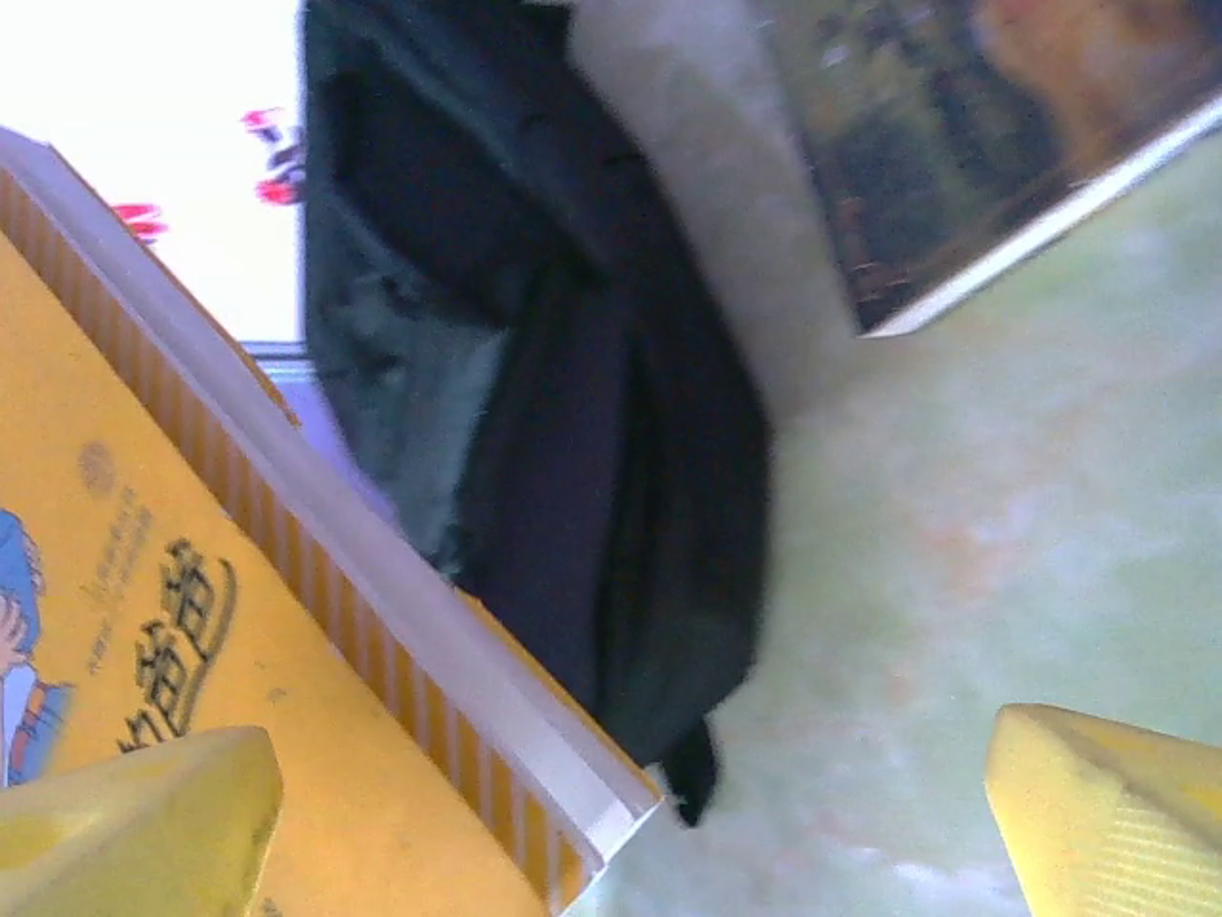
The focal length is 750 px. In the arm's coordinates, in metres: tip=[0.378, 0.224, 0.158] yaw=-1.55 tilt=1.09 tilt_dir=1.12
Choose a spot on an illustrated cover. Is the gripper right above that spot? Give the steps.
Illustrated cover: at (969, 125)
Spot straight below the gripper: (1179, 605)
Error right in the picture ≈ -0.033 m
Error up in the picture ≈ 0.114 m
Picture right, in the arm's axes = (cos(yaw), sin(yaw)) = (cos(-1.55), sin(-1.55)) = (0.021, -1.000)
Picture up, in the arm's axes = (-sin(yaw), cos(yaw)) = (1.000, 0.021)
Move = error right × picture right + error up × picture up = -0.033 × (0.021, -1.000) + 0.114 × (1.000, 0.021) = (0.113, 0.035) m
Target = tip + move = (0.378, 0.224) + (0.113, 0.035) = (0.491, 0.259) m
Length of the move = √(0.113² + 0.035²) = 0.118 m
Lined up (within 0.02 m)? 0.118 ≥ 0.02, so no
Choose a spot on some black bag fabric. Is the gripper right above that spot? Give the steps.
Black bag fabric: at (531, 373)
Spot straight below the gripper: (1179, 605)
Error right in the picture ≈ -0.247 m
Error up in the picture ≈ 0.074 m
Picture right, in the arm's axes = (cos(yaw), sin(yaw)) = (cos(-1.55), sin(-1.55)) = (0.021, -1.000)
Picture up, in the arm's axes = (-sin(yaw), cos(yaw)) = (1.000, 0.021)
Move = error right × picture right + error up × picture up = -0.247 × (0.021, -1.000) + 0.074 × (1.000, 0.021) = (0.069, 0.249) m
Target = tip + move = (0.378, 0.224) + (0.069, 0.249) = (0.447, 0.473) m
Length of the move = √(0.069² + 0.249²) = 0.258 m
Lined up (within 0.02 m)? 0.258 ≥ 0.02, so no
